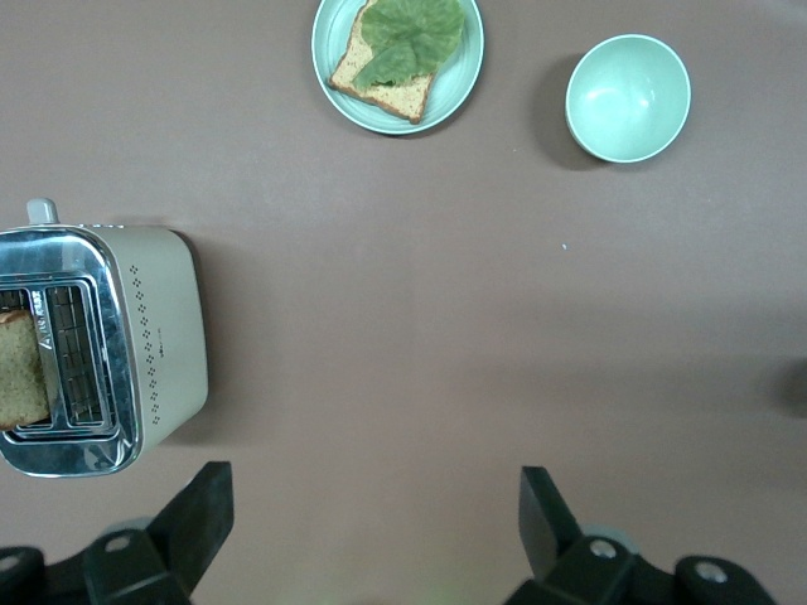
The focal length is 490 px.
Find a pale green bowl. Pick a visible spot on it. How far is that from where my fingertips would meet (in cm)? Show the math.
Where the fingertips would meet: pixel (376, 492), depth: about 16.4 cm
Pale green bowl: pixel (628, 93), depth: about 56.4 cm
Forward = object depth - fingertip depth = 56.4 - 16.4 = 40.0 cm
Right of the fingertips: about 26.7 cm
Down from the fingertips: about -31.1 cm
Total distance = sqrt(forward^2 + right^2 + down^2) = sqrt(40.0^2 + 26.7^2 + (-31.1)^2) = 57.3 cm
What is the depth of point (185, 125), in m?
0.602
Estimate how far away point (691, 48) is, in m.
0.568
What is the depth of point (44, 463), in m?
0.490
